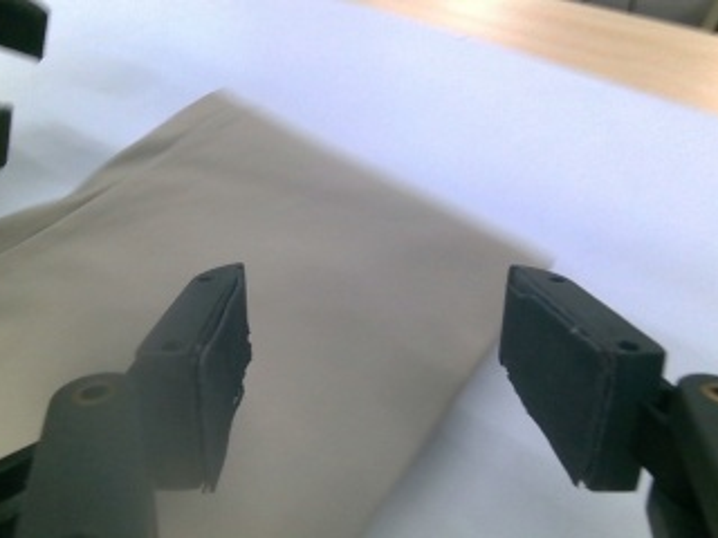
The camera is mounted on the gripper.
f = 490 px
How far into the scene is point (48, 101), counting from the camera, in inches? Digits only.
9.8

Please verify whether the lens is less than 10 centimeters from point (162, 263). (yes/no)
no

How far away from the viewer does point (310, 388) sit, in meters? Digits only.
0.146

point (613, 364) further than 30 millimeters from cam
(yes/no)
yes

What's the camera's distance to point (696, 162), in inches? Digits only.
7.8

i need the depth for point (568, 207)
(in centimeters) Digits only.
18.6

